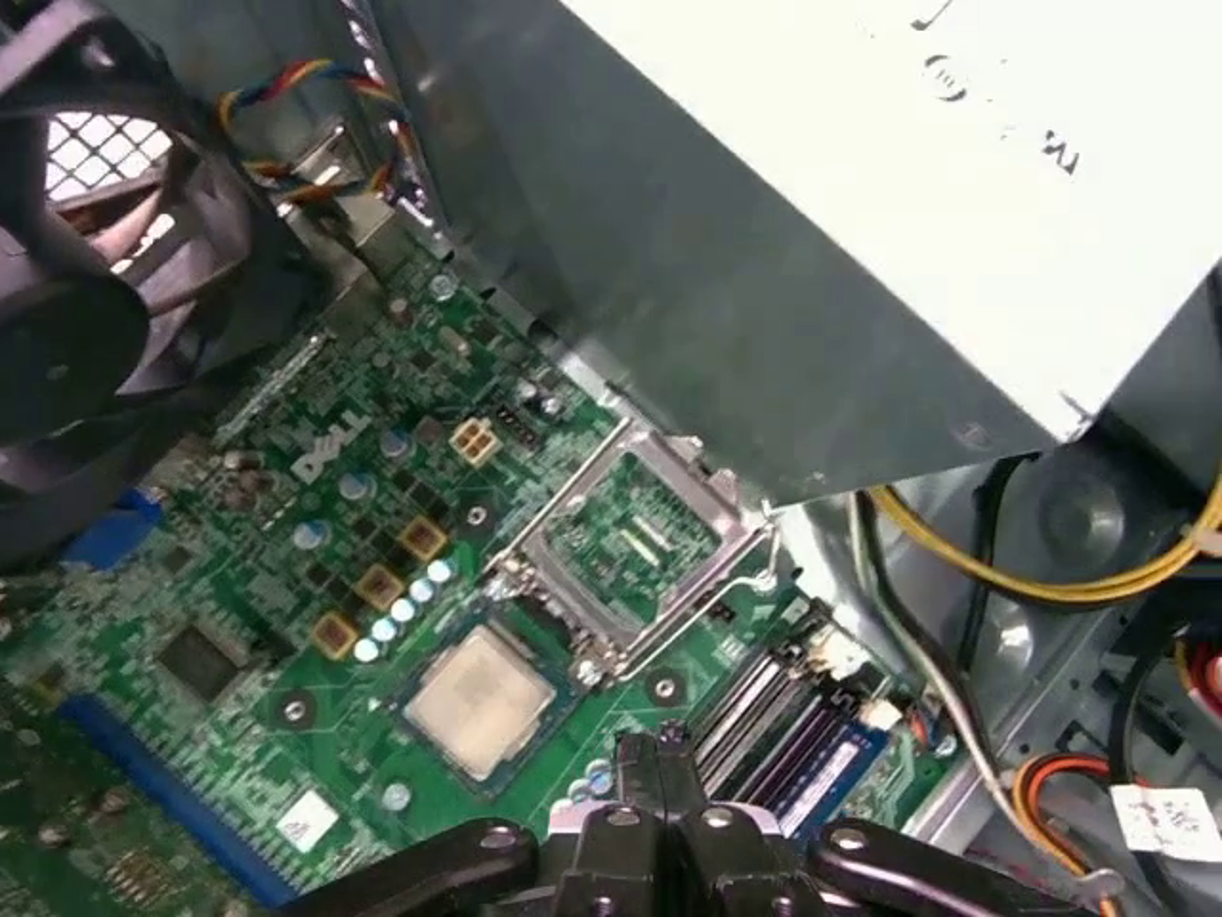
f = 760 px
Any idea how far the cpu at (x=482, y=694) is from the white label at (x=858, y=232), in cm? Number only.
16.5
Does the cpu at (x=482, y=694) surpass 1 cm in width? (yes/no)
yes
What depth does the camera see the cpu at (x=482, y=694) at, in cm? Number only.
21.1
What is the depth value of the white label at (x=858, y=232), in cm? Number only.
9.1
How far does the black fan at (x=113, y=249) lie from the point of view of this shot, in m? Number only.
0.133
